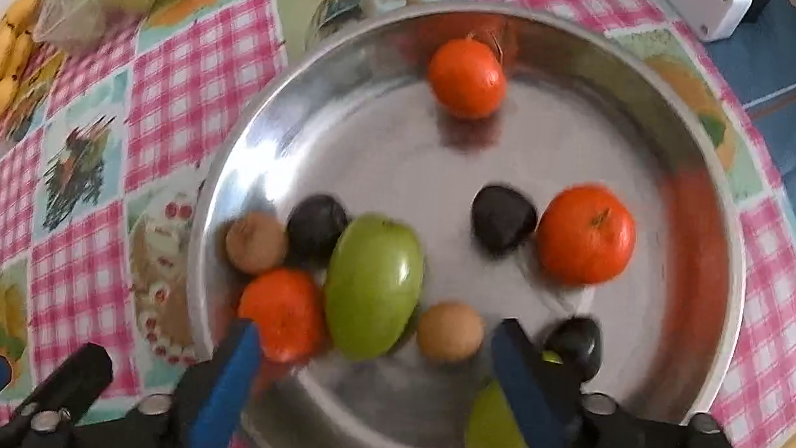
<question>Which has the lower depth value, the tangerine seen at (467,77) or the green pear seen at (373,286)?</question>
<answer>the green pear</answer>
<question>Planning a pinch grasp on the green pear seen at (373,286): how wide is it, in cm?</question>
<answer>approximately 3.5 centimeters</answer>
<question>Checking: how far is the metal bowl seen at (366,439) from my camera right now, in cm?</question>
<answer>approximately 14.9 centimeters</answer>
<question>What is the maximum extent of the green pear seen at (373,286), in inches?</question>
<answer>approximately 2.1 inches</answer>
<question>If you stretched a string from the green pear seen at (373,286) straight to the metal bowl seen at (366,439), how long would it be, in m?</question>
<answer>approximately 0.069 meters</answer>
